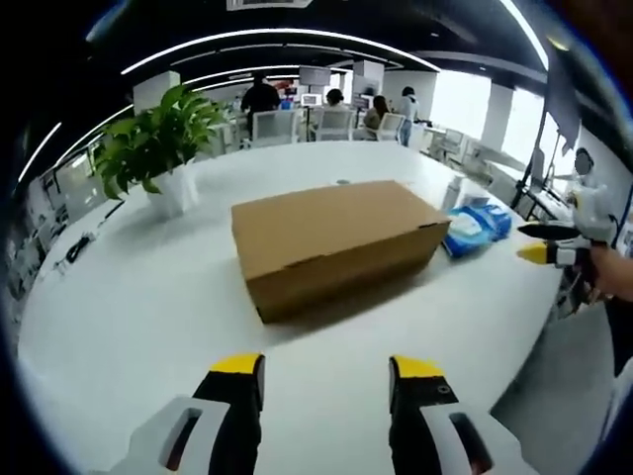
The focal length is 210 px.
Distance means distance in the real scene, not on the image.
[request] The point at (351, 290) from the point at (341, 368), distance? A rough figure will do.
[reply] In the real scene, the point at (351, 290) and the point at (341, 368) are separated by 107 millimeters, point to point.
[request] how far away is the point at (459, 156) from the point at (501, 268)
A rough figure will do.
[reply] Straight-line distance, the point at (501, 268) to the point at (459, 156): 4800 millimeters.
[request] Compute the depth of the point at (341, 368) in camera coordinates. A rough figure will do.
[reply] The estimated depth of the point at (341, 368) from the camera is 212 millimeters.
[request] How far back from the lens is the point at (331, 310)? A rough figure will do.
[reply] The z-distance from the camera to the point at (331, 310) is 270 millimeters.
